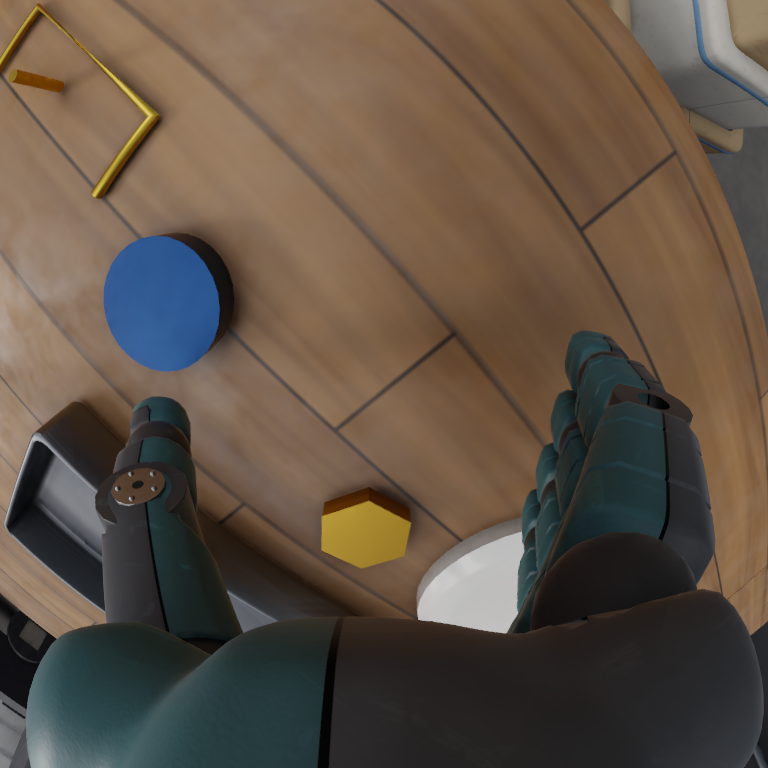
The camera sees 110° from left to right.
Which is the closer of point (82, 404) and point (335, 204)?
point (335, 204)

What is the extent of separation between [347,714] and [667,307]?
0.871 ft

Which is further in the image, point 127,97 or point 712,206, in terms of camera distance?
point 712,206

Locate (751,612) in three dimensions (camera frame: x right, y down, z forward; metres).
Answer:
(0.677, 0.421, 0.422)

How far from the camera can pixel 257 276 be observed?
0.20 m

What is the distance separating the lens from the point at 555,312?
8.08 inches

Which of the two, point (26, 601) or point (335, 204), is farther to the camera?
point (26, 601)

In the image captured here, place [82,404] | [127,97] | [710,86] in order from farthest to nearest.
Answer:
[710,86]
[82,404]
[127,97]

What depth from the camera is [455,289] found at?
0.20m

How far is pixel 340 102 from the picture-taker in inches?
6.29

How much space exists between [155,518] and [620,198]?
0.25 meters

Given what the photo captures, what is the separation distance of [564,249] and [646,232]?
58 mm

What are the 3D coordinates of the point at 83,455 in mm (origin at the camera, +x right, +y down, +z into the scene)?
(-188, 45, 198)

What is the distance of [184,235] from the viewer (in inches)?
7.01

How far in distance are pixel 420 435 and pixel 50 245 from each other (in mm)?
266

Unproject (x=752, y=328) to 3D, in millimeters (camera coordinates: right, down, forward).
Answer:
(277, -42, 208)

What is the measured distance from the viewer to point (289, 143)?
168 millimetres

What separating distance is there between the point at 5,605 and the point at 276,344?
4173 mm

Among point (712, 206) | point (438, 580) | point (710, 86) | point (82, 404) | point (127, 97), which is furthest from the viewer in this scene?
point (710, 86)

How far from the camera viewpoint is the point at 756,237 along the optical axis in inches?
36.91

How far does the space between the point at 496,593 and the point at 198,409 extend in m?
0.26

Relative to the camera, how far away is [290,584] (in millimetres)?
275

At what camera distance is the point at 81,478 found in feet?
0.62
